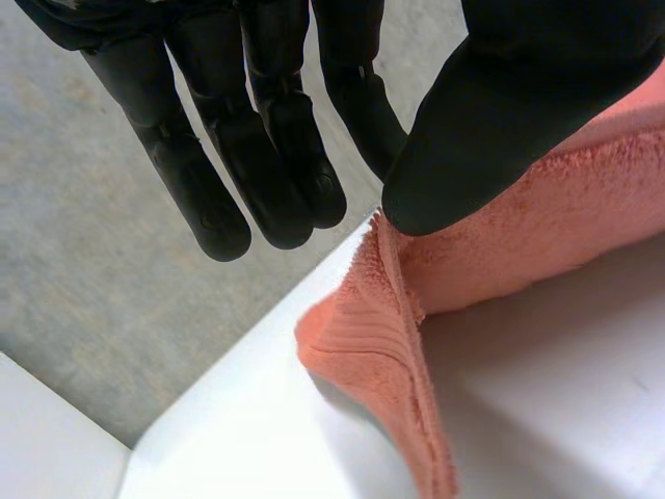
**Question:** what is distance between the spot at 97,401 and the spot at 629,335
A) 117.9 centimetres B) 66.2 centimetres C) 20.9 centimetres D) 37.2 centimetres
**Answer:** B

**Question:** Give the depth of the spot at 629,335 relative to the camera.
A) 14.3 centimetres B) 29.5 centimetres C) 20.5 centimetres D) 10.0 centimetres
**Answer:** C

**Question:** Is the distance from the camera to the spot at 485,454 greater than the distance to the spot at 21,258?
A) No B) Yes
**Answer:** A

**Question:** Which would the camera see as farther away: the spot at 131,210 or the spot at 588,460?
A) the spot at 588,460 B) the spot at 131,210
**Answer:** B

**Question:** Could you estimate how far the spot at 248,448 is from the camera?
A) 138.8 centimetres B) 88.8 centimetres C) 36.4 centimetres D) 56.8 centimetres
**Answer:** C

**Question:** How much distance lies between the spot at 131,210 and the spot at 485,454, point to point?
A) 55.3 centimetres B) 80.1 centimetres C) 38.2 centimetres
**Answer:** A

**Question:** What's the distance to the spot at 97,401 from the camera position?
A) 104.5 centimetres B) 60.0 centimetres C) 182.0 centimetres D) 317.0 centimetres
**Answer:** B

